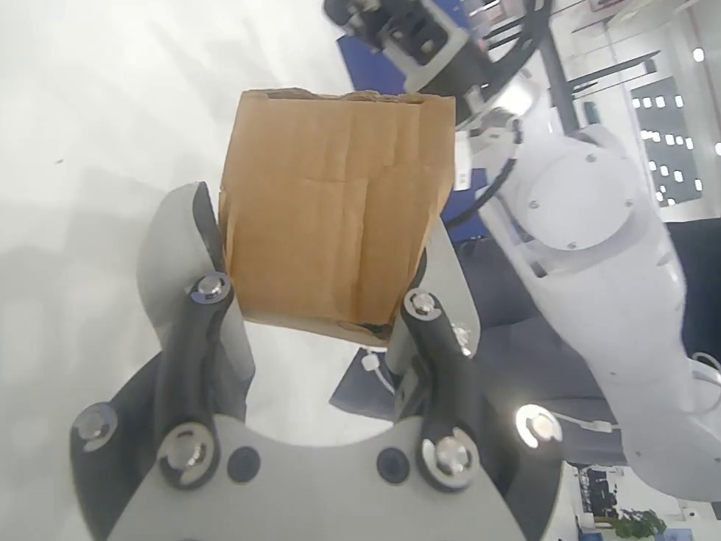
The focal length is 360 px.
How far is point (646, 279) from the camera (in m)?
0.25
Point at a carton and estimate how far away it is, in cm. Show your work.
Location: (328, 185)
Edges: (319, 333), (347, 94)
Span in the image = √((347 − 319)² + (333 − 94)²) = 241 px
Actual span ≈ 8.0 cm
Depth = focal length × actual span ÷ span in the image = 360 × 8.0 ÷ 241 = 12.0 cm
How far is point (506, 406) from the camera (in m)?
0.07
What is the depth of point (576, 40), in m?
5.52
